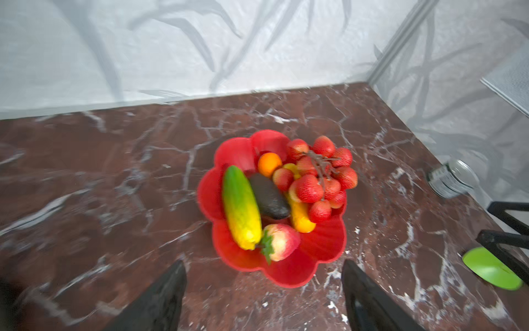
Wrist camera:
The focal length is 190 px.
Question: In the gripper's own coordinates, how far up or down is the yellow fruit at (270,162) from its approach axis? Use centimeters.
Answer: down 6.6 centimetres

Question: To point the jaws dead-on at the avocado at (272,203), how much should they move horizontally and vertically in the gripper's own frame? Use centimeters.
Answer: right 1.9 centimetres / down 10.4 centimetres

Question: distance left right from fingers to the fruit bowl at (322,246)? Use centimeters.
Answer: right 10.0 centimetres

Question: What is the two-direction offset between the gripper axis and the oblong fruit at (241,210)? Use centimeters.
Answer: left 3.1 centimetres / down 9.6 centimetres

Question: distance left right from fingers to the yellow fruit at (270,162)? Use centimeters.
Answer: right 1.8 centimetres

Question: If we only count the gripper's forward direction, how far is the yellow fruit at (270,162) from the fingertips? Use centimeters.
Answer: roughly 25.4 centimetres

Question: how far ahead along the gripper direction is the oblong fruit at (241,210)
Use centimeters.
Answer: roughly 16.1 centimetres

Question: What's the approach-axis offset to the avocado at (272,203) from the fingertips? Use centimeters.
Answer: roughly 18.6 centimetres

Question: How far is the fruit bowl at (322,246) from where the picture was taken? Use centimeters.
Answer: roughly 30.6 centimetres

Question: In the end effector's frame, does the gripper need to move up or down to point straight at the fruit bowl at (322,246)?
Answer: down

